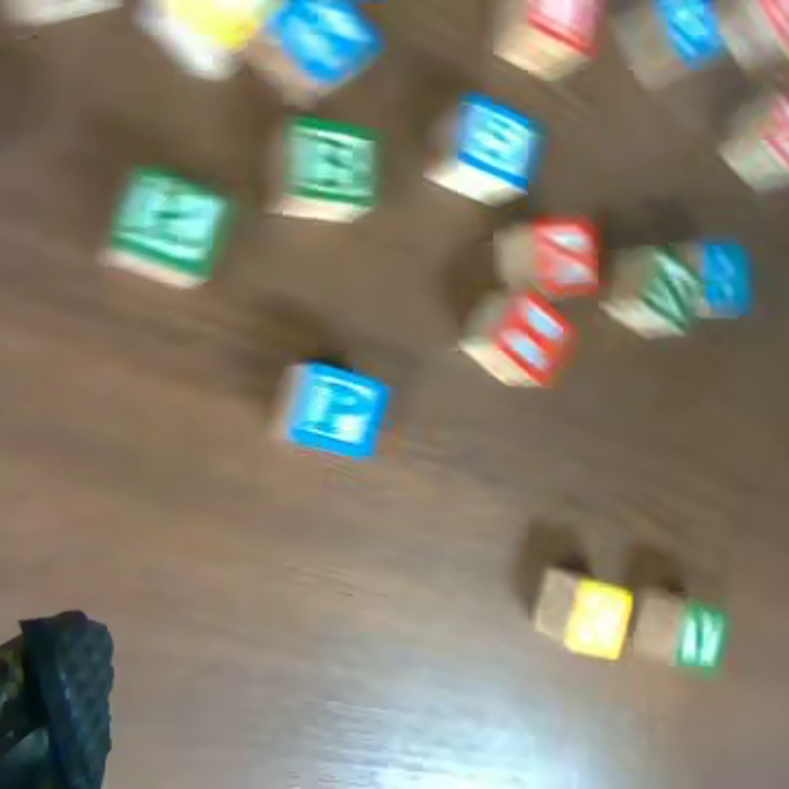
Operator: If the image is revealed gradually from the bottom up, which of the yellow block seen at (597,627) or the wooden block seen at (518,336) appears first?
Robot: The yellow block.
Operator: If the gripper closed right now aiming at the yellow block seen at (597,627), on which side of the gripper, from the camera's view, would the yellow block seen at (597,627) be left behind, right or left?
Robot: Right.
